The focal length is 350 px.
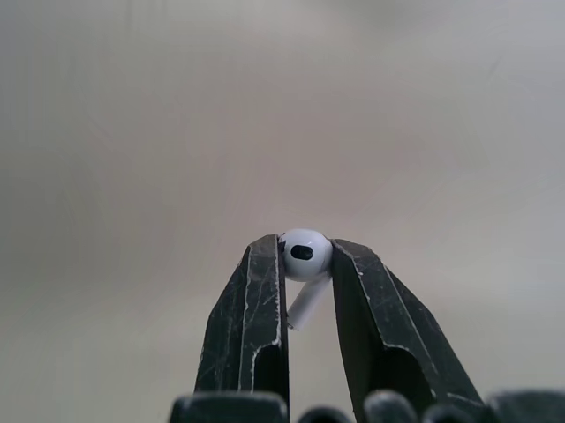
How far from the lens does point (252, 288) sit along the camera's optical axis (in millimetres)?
69

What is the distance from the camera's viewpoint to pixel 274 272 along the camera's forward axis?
2.91 inches

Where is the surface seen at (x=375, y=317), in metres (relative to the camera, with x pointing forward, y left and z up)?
(0.063, -0.017, -0.019)

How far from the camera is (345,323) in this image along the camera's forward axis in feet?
0.264

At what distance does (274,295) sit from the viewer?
0.067 meters

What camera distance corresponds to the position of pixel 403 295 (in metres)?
0.069

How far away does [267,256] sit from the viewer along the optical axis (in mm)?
81

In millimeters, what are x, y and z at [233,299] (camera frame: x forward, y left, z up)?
(68, 10, -17)

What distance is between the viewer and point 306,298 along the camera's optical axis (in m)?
0.102

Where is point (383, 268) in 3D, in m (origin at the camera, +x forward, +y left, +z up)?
(0.076, -0.022, -0.012)

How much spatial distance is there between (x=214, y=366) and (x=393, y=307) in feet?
0.113

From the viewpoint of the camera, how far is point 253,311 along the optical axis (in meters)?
0.064

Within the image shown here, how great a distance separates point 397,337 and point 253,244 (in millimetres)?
42

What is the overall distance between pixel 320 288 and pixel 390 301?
0.117ft

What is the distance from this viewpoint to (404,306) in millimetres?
66
